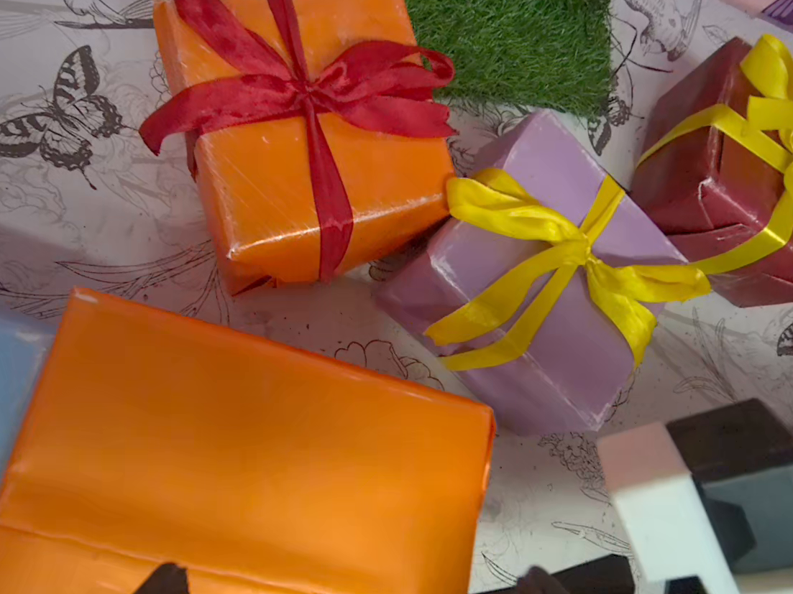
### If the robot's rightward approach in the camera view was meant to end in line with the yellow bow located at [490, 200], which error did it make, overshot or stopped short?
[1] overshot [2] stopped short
[2] stopped short

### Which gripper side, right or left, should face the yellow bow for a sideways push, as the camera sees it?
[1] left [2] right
[2] right

